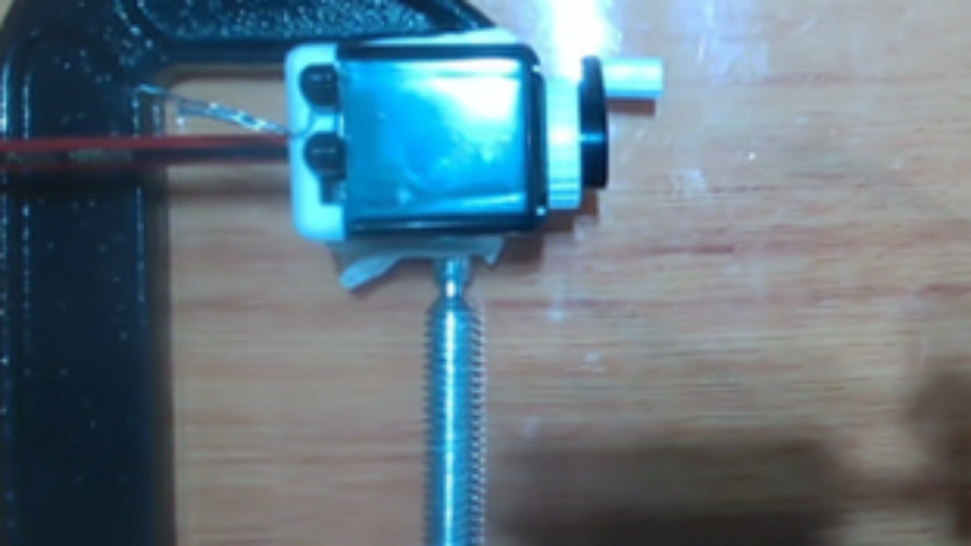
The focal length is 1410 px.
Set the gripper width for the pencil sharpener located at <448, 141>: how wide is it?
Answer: About 0.047 m.
